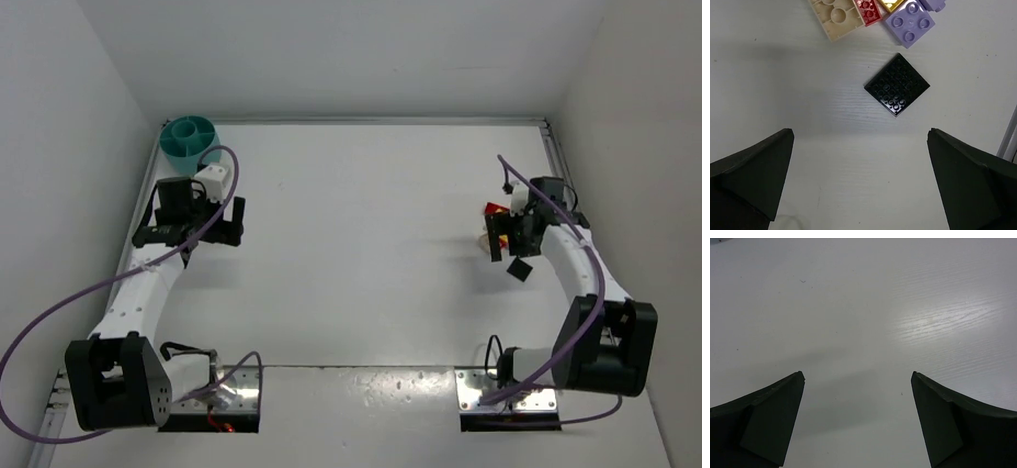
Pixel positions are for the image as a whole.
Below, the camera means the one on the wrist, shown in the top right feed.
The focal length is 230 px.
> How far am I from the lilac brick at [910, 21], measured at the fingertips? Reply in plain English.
roughly 10.2 centimeters
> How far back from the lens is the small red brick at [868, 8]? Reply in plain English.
It's 18.7 centimeters away.
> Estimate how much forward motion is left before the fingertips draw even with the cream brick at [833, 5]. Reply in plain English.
8.7 centimeters more.
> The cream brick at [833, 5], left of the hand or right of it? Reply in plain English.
That's left.
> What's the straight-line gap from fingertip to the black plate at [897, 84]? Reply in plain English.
Looks like 9.0 centimeters.
